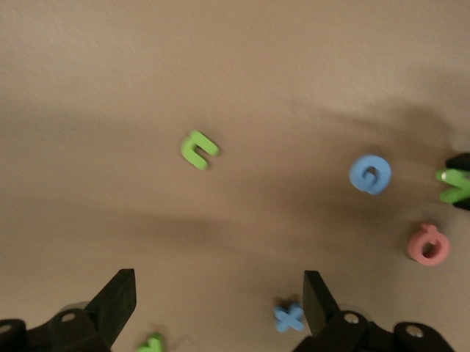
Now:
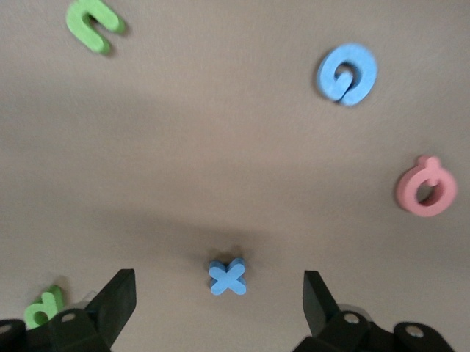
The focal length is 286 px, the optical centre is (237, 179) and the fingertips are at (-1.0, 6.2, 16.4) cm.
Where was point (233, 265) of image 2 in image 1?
[293, 308]
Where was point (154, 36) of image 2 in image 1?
[239, 155]
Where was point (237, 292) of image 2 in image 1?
[297, 328]
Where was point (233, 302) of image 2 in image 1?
[292, 336]
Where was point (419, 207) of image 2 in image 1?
[424, 258]
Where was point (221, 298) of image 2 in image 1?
[284, 334]
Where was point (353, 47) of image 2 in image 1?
[374, 158]
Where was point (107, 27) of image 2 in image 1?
[208, 152]
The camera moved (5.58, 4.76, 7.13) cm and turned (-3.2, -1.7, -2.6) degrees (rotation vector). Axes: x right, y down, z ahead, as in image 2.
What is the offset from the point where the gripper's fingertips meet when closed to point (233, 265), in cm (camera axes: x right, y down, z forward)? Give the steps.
In image 1: (293, 308)
Lens distortion: small
With the camera's turn undone = (293, 308) rotated by (3.2, 1.7, 2.6) degrees = (295, 292)
Shift in x = 295 - 233 = 62 px
Pixels from centre = 295 - 237 = 58 px
Depth = (focal length * move right - pixels from centre * move ahead) / shift = (286 * 5.58 - 58 * 7.13) / 62 = (1595.88 - 413.54) / 62 = 1182.34 / 62 = 19.1 cm
Right of the camera = (x - centre x) * depth / focal length = (233 - 237) * 19.1 / 286 = -0.3 cm
Down from the camera = (y - centre y) * depth / focal length = (265 - 179) * 19.1 / 286 = 5.7 cm
From the fingertips = (right, down, depth) - fingertips = (-0.3, 5.7, 19.1) - (-1.0, 6.2, 16.4) = (0.7, -0.5, 2.7) cm
Between the fingers? no
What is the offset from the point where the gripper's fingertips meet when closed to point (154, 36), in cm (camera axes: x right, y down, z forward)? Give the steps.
In image 1: (239, 155)
Lens distortion: small
With the camera's turn undone = (239, 155) rotated by (3.2, 1.7, 2.6) degrees = (249, 139)
Shift in y = 139 - 36 = 103 px
Pixels from centre = 139 - 179 = -40 px
Depth = (focal length * move down - pixels from centre * move ahead) / shift = (286 * 4.76 - (-40) * 7.13) / 103 = (1361.36 - (-285.2)) / 103 = 1646.56 / 103 = 16.0 cm
Right of the camera = (x - centre x) * depth / focal length = (154 - 237) * 16.0 / 286 = -4.6 cm
Down from the camera = (y - centre y) * depth / focal length = (36 - 179) * 16.0 / 286 = -8.0 cm
From the fingertips = (right, down, depth) - fingertips = (-4.6, -8.0, 16.0) - (-1.0, 6.2, 16.4) = (-3.6, -14.2, -0.4) cm
Between the fingers? no
